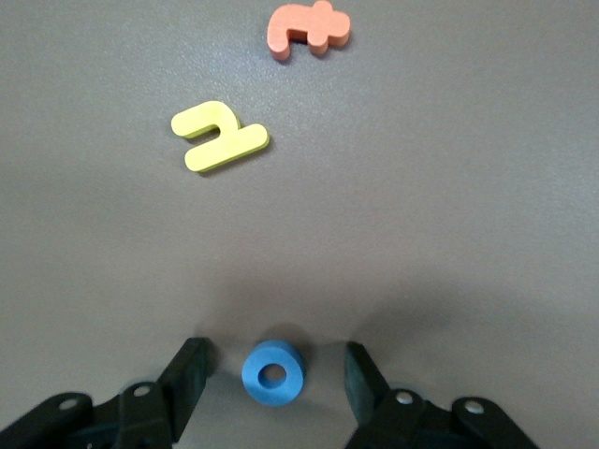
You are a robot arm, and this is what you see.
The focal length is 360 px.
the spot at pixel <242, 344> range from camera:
152 millimeters
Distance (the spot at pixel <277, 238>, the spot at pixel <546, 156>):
110 millimeters
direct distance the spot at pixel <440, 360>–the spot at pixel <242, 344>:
82 millimeters
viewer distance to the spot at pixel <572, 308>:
143 millimeters
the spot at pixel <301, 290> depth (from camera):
149 millimeters
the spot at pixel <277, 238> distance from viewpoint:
148 millimeters
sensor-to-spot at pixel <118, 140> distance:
149 millimeters
